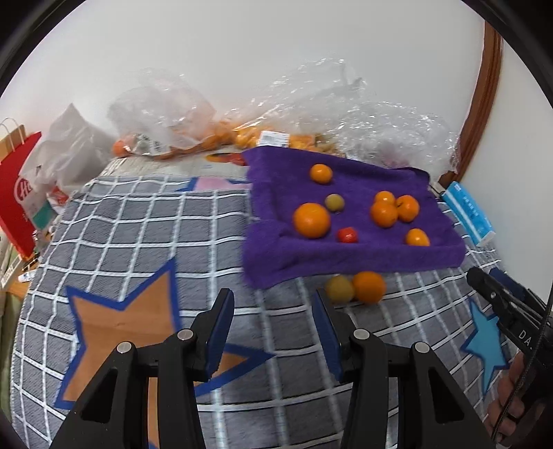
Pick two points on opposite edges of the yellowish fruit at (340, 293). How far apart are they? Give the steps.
Actual size ≈ 2.6 cm
Edge pixels: (335, 275), (344, 303)
Apparent size = √((344 - 335)² + (303 - 275)²) = 29 px
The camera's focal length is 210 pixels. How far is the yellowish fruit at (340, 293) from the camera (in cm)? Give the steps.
Depth = focal length × actual size / apparent size = 210 × 2.6 / 29 = 18.8 cm
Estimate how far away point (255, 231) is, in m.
0.179
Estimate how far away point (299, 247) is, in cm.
18.2
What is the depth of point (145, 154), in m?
0.290
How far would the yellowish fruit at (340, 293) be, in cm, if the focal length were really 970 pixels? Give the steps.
Depth = focal length × actual size / apparent size = 970 × 2.6 / 29 = 87.0 cm
